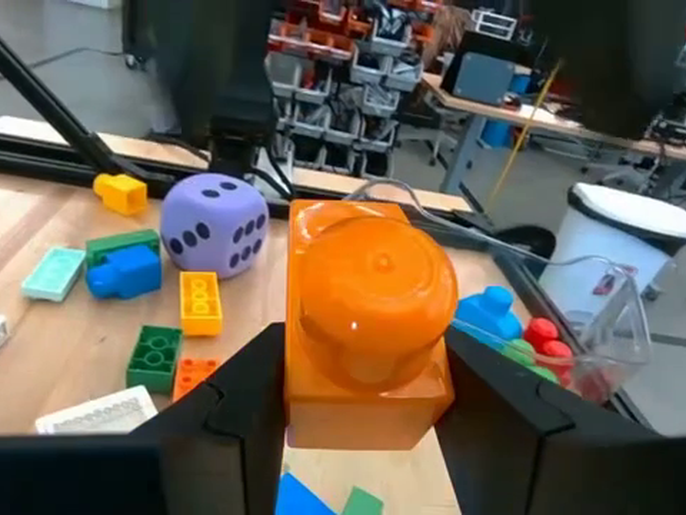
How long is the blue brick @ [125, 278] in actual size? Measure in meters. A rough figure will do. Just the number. 0.06
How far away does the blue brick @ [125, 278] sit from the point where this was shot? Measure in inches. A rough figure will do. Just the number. 16
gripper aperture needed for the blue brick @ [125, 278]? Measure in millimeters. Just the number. 43
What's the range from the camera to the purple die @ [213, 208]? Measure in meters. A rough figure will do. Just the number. 0.42
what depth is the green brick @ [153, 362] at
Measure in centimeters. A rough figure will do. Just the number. 33
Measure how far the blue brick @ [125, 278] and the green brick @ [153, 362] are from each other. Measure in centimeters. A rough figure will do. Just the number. 10
